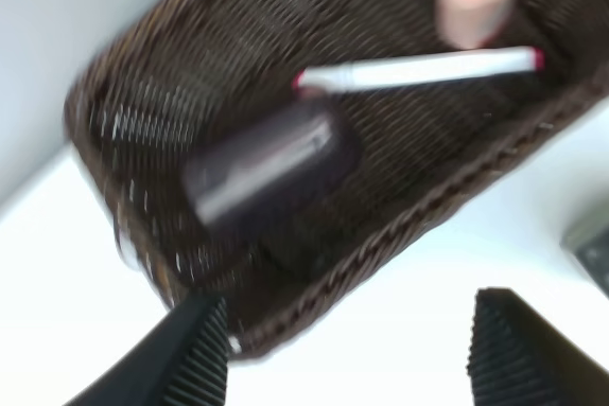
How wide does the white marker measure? 17mm.
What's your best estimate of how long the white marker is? 155mm.
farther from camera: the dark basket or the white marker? The white marker.
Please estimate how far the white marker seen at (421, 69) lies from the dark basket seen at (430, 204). 107mm.
